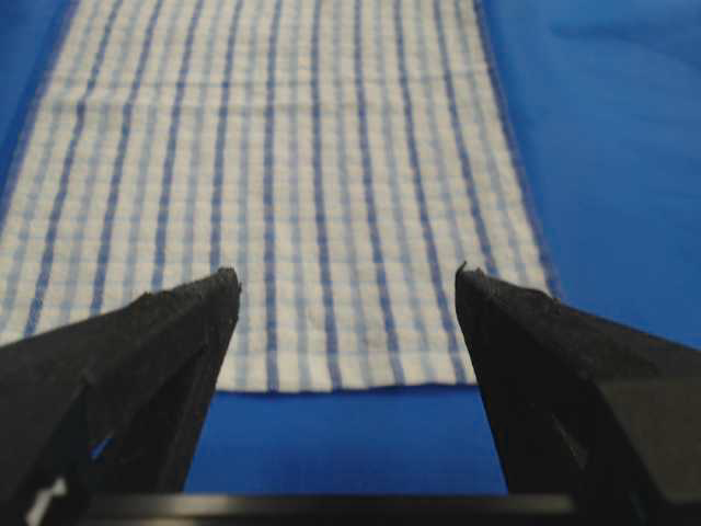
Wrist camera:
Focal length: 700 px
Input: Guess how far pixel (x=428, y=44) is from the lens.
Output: 17.7 inches.
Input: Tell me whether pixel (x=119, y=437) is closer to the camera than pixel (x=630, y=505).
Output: No.
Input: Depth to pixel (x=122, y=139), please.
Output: 15.4 inches.
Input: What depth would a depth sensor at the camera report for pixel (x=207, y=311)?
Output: 5.6 inches.
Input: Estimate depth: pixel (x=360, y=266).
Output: 13.5 inches.
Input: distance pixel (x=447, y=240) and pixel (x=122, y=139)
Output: 7.4 inches.
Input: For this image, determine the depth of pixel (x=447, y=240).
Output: 14.0 inches.
